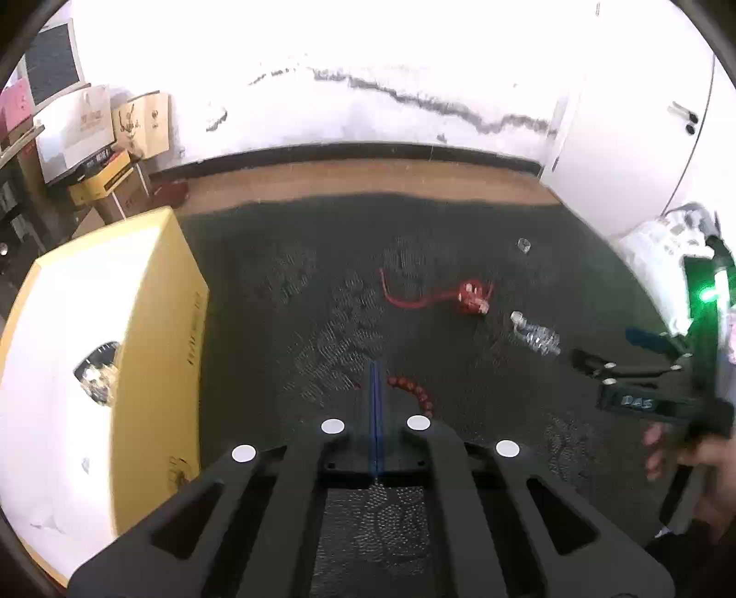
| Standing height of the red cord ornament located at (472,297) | 20mm |
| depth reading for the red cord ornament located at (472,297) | 264mm |
